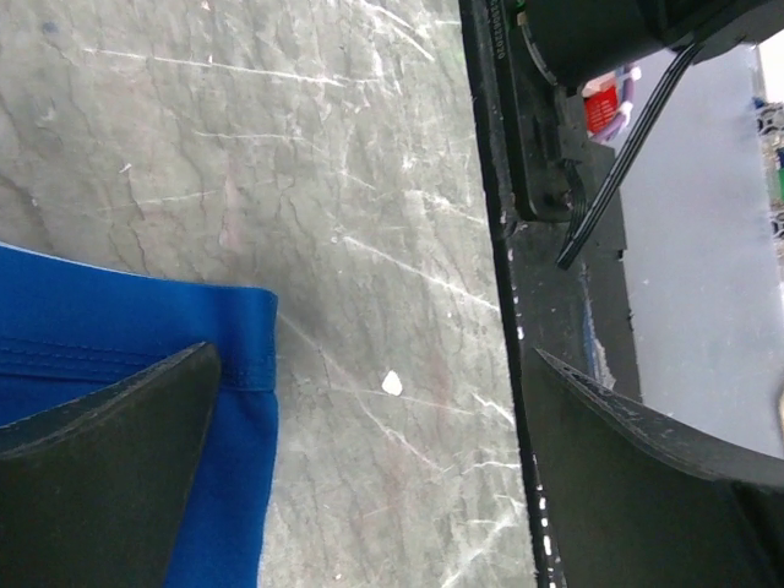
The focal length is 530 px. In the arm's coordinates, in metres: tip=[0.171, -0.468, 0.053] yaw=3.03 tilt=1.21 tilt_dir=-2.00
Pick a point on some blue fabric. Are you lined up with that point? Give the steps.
Blue fabric: at (10, 327)
Going straight down, the gripper lands at: (299, 366)
Offset right in the image ~ -0.082 m
Offset up in the image ~ 0.004 m
Image right, in the arm's axes = (cos(yaw), sin(yaw)) = (cos(3.03), sin(3.03)) = (-0.994, 0.111)
Image up, in the arm's axes = (-sin(yaw), cos(yaw)) = (-0.111, -0.994)
Move = offset right * image right + offset up * image up = -0.082 * (-0.994, 0.111) + 0.004 * (-0.111, -0.994) = (0.081, -0.013) m
Goal = tip + move = (0.171, -0.468) + (0.081, -0.013) = (0.252, -0.481) m
Distance to move = sqrt(0.081**2 + (-0.013)**2) = 0.082 m
Lined up (within 0.02 m)? 0.082 >= 0.02, so no
